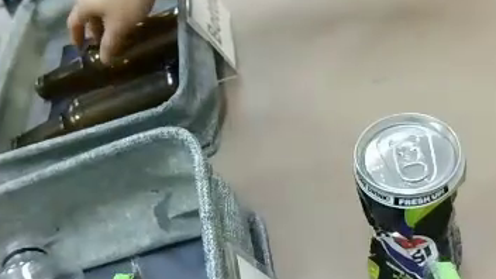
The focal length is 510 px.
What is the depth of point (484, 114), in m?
0.407
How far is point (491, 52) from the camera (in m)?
0.451
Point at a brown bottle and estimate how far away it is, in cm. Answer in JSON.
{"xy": [107, 103], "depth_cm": 43.7}
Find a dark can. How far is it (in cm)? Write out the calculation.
Position in the image: (407, 157)
Endpoints: (364, 211), (453, 211)
Size in pixels = 453 - 364 = 89 px
True size ≈ 4.6 cm
Distance = focal length * true size / size in pixels = 510 * 4.6 / 89 = 26.4 cm
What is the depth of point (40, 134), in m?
0.448
